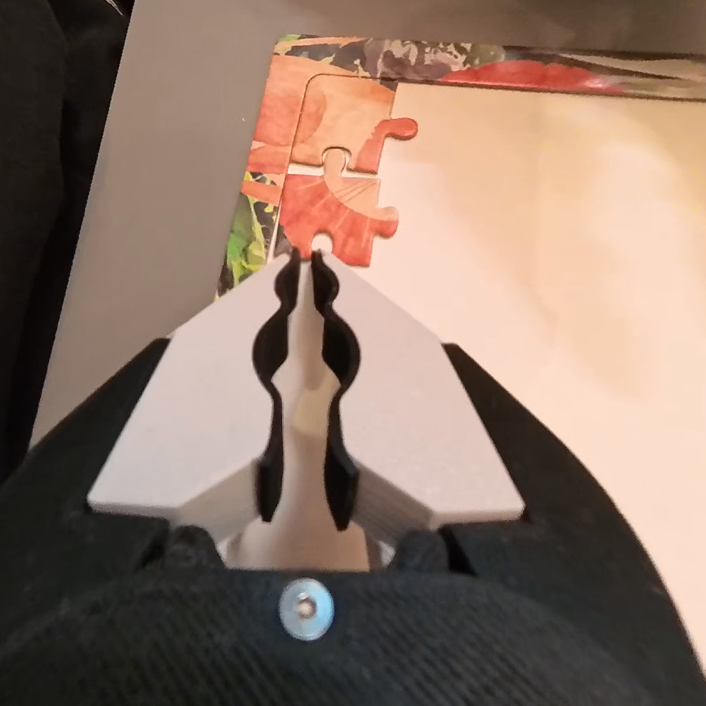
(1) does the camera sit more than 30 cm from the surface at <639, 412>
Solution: No
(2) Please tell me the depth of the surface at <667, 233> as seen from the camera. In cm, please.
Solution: 14.1 cm
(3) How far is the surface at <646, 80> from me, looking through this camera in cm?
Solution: 14.2 cm
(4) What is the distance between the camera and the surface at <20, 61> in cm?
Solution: 13.8 cm
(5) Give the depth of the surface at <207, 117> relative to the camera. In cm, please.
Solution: 16.2 cm
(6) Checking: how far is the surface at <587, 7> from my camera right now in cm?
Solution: 14.5 cm
